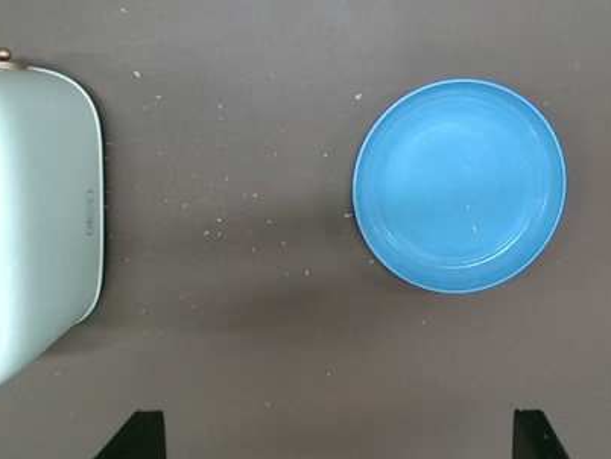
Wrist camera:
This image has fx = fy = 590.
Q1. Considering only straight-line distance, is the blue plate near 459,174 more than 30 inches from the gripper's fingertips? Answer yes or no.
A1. no

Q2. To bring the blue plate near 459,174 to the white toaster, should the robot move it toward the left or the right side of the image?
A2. left

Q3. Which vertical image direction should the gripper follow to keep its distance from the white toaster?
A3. down

